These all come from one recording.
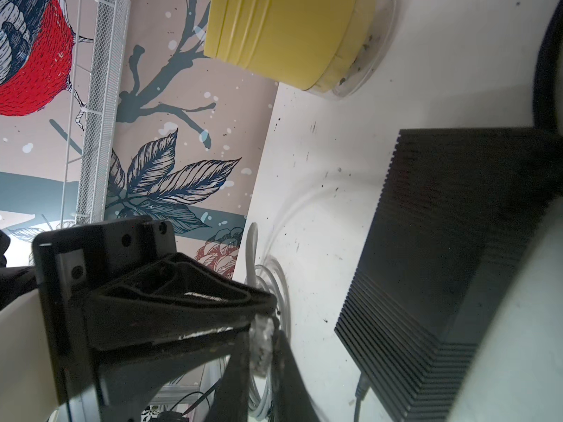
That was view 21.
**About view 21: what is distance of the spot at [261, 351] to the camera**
8.5 centimeters

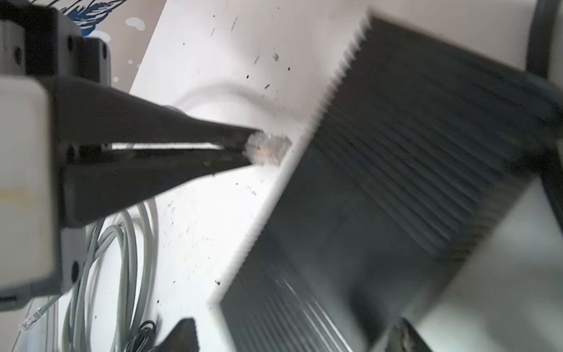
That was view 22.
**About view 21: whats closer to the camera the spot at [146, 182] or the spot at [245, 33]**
the spot at [245, 33]

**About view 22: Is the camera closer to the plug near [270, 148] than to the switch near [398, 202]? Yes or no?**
no

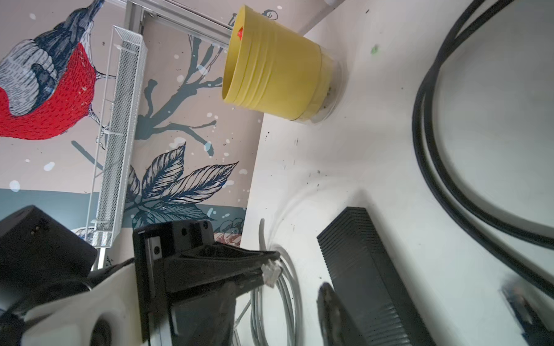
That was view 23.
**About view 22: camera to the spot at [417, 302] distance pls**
10.1 centimeters

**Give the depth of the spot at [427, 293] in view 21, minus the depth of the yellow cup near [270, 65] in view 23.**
-12.8 centimeters

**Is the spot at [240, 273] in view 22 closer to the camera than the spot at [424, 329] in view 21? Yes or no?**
no

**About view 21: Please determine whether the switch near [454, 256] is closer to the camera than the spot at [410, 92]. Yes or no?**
yes

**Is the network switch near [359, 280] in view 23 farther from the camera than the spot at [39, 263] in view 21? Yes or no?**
yes

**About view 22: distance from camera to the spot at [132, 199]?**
12.8 centimeters

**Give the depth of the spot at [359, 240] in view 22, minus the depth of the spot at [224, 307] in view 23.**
3.5 centimeters

